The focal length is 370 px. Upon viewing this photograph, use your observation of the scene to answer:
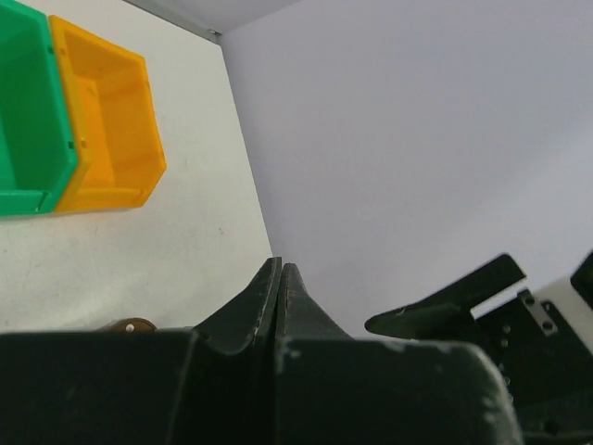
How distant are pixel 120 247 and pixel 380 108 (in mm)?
566

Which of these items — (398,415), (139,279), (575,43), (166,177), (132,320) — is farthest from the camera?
(575,43)

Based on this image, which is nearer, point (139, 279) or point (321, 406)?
point (321, 406)

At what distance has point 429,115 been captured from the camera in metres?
0.728

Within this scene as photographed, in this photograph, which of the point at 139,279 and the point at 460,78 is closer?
the point at 139,279

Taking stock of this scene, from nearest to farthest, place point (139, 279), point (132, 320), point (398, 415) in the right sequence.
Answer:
point (398, 415) < point (132, 320) < point (139, 279)

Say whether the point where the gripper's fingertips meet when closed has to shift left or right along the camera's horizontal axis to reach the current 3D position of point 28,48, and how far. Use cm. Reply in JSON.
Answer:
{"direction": "left", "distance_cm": 24.0}

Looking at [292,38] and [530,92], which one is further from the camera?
[292,38]

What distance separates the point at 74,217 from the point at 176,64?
359mm

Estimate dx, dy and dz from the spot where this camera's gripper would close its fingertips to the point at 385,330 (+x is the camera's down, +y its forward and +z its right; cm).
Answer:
(5.5, 10.5, 6.9)

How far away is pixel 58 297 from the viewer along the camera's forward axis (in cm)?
37.9

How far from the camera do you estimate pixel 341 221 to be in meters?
0.830

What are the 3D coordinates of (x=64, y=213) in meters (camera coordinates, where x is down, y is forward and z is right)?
(-0.014, 0.401, -0.256)

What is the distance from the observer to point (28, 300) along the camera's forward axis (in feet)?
1.152

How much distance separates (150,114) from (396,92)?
50.3cm

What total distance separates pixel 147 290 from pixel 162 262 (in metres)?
0.050

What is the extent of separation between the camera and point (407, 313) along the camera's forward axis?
0.252 m

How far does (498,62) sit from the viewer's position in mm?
672

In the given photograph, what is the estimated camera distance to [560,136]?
665mm

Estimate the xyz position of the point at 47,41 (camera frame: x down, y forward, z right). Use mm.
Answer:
(-170, 330, -227)

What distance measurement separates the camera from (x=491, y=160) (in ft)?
2.325

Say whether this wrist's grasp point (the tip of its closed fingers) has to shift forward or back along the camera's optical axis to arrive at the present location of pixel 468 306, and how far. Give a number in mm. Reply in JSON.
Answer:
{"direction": "forward", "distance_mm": 101}

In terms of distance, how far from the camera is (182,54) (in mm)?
661

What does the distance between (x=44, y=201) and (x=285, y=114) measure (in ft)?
1.895

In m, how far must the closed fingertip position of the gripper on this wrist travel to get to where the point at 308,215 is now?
0.706

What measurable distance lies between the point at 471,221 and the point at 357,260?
253mm

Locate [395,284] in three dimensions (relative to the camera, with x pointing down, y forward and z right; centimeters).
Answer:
(12.9, 82.0, 22.7)
